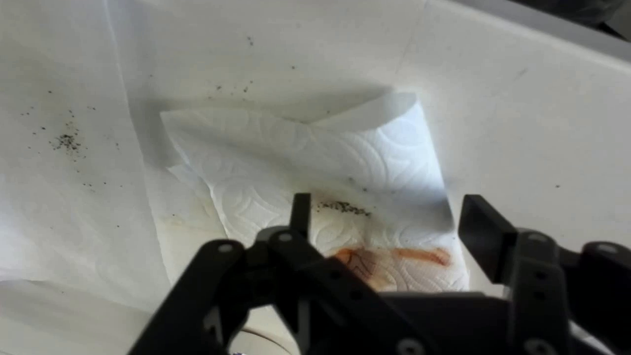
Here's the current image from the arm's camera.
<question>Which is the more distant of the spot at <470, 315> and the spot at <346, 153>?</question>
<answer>spot at <346, 153></answer>
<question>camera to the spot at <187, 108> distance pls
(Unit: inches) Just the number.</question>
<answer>7.0</answer>
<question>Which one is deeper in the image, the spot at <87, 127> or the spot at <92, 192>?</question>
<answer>spot at <92, 192></answer>
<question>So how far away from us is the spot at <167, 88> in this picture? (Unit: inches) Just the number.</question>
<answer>6.8</answer>
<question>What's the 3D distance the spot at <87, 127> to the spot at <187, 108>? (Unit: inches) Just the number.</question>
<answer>2.6</answer>
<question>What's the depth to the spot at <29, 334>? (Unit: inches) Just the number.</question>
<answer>17.4</answer>
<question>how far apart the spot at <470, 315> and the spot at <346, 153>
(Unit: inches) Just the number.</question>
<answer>3.3</answer>
